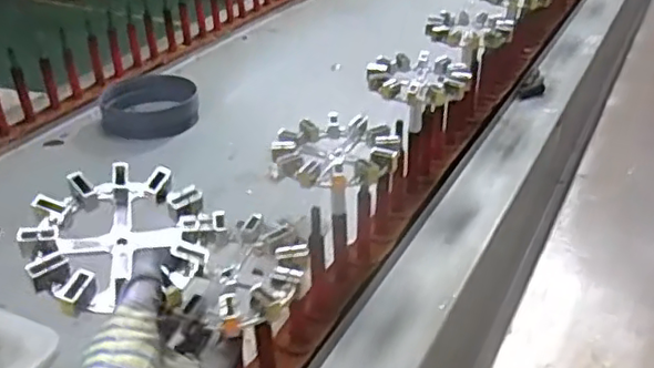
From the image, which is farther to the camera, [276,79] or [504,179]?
[276,79]

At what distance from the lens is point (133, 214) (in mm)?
493

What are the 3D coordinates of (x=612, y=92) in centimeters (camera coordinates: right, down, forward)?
(68.5, -21.9, 159.2)

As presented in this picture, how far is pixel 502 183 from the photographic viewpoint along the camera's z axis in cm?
95.5

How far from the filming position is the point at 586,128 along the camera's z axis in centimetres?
145.3

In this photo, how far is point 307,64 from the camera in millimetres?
1344

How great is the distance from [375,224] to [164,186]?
380mm

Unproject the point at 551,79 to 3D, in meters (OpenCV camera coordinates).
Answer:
(0.419, -0.195, 1.241)

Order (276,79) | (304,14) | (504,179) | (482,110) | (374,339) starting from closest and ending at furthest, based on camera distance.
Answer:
(374,339), (504,179), (482,110), (276,79), (304,14)

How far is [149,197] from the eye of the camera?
49.8 centimetres

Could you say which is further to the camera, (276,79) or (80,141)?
(276,79)

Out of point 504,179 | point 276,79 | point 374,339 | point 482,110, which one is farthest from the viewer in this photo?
point 276,79

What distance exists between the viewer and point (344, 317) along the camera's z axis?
71.6 centimetres

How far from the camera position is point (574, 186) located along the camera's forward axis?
124.8 cm

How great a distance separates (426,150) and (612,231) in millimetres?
413

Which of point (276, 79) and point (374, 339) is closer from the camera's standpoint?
point (374, 339)

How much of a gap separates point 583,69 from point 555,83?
109mm

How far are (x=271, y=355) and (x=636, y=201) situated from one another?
2.773ft

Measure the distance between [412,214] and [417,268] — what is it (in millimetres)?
98

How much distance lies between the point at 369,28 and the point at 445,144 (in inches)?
23.06

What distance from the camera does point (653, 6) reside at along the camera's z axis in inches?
81.24

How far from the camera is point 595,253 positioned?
1091 mm

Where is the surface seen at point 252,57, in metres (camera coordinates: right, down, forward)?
(-0.150, -0.258, 1.375)
